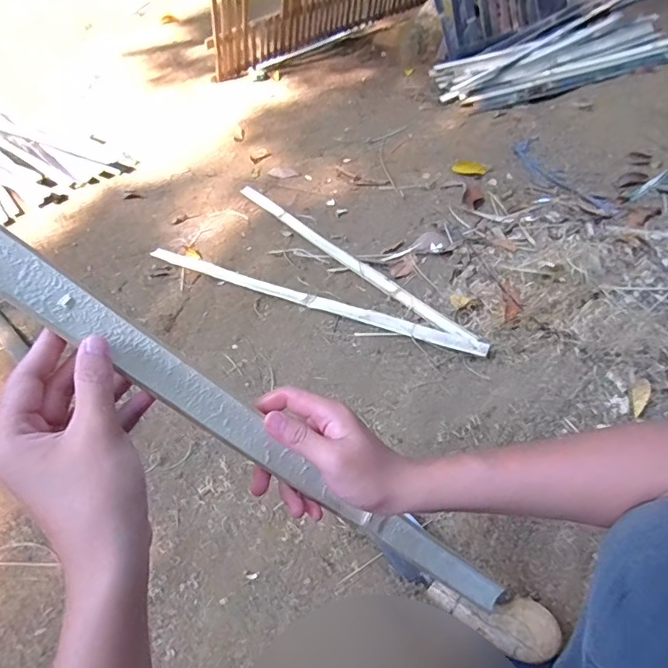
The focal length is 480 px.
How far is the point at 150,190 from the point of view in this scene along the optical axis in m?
1.596

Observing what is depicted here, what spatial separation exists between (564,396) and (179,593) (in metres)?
0.732

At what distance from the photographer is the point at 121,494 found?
0.858 ft

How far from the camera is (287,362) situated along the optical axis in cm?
99.8

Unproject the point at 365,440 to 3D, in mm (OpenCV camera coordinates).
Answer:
(24, 82, 361)

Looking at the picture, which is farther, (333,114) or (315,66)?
(315,66)

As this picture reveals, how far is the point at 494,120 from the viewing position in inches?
68.66

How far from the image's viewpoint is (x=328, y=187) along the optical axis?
1.499m

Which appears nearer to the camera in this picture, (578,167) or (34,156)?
(578,167)

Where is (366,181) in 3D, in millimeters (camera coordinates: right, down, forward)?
(102, -476, 1505)

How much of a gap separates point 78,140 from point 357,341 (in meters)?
1.619

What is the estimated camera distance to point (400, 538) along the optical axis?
1.498 ft

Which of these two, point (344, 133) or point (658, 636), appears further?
point (344, 133)

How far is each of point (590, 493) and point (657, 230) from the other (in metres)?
1.115

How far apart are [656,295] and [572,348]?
31.0 centimetres

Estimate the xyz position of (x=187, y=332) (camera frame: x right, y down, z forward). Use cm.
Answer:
(-33.3, -0.2, 108.3)

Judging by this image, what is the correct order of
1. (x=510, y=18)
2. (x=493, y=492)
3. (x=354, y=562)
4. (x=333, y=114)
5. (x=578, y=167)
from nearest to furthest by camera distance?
(x=493, y=492) → (x=354, y=562) → (x=578, y=167) → (x=333, y=114) → (x=510, y=18)

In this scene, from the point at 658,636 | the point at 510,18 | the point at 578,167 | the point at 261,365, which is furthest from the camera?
the point at 510,18

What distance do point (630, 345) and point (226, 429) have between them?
0.841 metres

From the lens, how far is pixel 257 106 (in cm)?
210.0

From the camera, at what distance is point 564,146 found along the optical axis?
1.573 m

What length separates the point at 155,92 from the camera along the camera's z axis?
234.0cm

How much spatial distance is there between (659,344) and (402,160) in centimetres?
99.5
